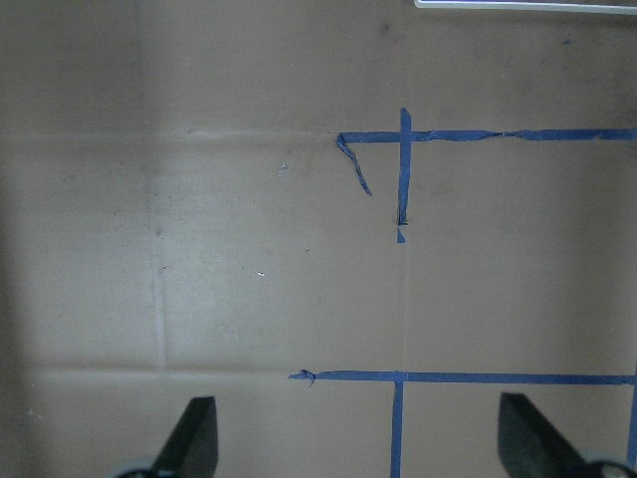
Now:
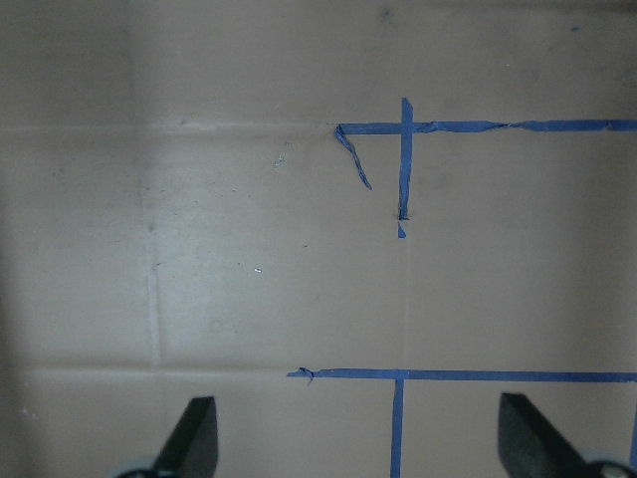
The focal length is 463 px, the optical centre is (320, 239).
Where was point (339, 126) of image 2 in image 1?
[341, 135]
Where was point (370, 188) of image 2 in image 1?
[370, 195]
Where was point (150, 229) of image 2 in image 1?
[158, 234]
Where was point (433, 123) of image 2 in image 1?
[431, 133]
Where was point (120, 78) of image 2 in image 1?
[131, 88]
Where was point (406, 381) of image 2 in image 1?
[406, 384]
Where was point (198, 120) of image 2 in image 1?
[205, 129]
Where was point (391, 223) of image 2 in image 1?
[391, 228]
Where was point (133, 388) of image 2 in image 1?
[138, 390]
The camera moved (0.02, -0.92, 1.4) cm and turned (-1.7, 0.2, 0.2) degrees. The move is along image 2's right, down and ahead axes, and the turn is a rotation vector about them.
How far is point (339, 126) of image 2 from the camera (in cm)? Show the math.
In image 1: (341, 135)
Lens distortion: small
Without the rotation = (341, 135) rotated by (1.7, -0.2, -0.2) degrees = (339, 120)
Shift in y = 120 - 126 = -6 px, too small to triangulate
Depth: about 42.6 cm
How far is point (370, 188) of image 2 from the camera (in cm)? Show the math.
In image 1: (370, 195)
Lens distortion: small
Without the rotation = (370, 195) rotated by (1.7, -0.2, -0.2) degrees = (368, 181)
Shift in y = 181 - 188 = -7 px, too small to triangulate
Depth: about 43.4 cm
